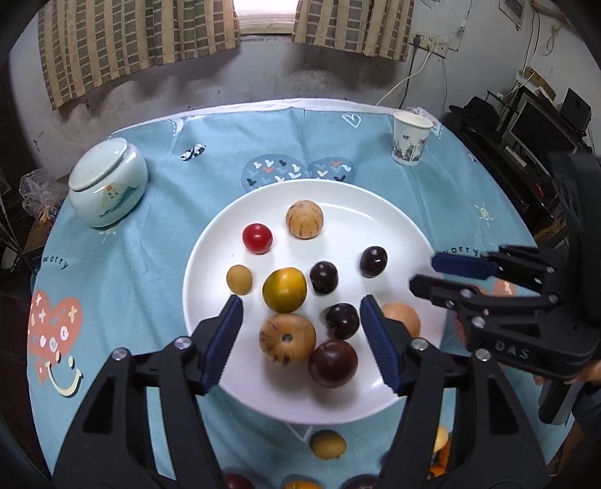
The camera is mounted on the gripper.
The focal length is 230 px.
Report the depth difference of point column 367, row 145 with respect to point column 237, row 224. Use a full sentence.
=> How much farther point column 367, row 145 is than point column 237, row 224 from the camera: 5.4 inches.
What is the distance between point column 313, row 375 and point column 237, row 224, measured point to point? Use a full sentence.
=> Point column 313, row 375 and point column 237, row 224 are 6.6 inches apart.
depth of point column 156, row 114
Use a full sentence.
=> From the viewpoint of this photo, point column 156, row 114 is 29.2 inches away.
Report the depth value at point column 313, row 375. Tell me briefly.
=> The scene depth at point column 313, row 375 is 6.0 inches.
What's the distance from my viewpoint to point column 178, row 93? Use a full sentence.
=> In camera coordinates, point column 178, row 93 has a depth of 27.7 inches.
